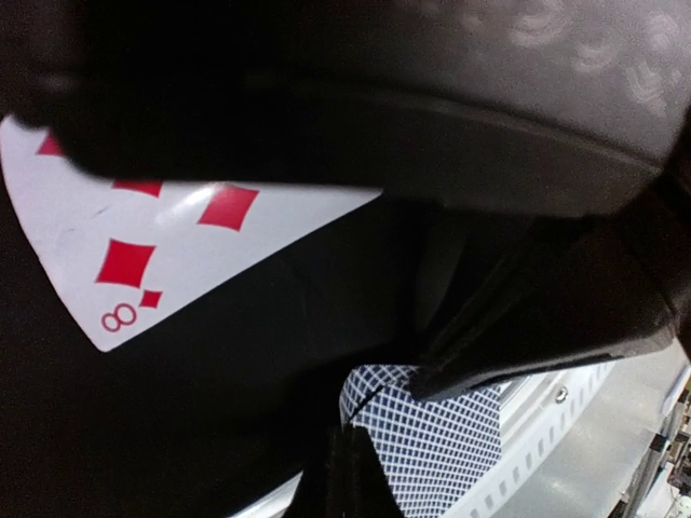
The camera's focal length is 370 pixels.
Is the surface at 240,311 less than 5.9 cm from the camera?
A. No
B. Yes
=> A
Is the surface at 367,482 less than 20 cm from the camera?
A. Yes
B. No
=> A
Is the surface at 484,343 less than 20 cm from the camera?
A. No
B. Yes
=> B
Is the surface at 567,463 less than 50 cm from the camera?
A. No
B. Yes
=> B
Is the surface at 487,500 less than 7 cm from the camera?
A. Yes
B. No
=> B
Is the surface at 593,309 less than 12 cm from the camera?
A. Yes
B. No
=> A
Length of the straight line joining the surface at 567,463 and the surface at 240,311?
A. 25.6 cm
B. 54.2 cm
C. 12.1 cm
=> A
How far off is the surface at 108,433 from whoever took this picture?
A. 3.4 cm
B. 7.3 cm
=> B
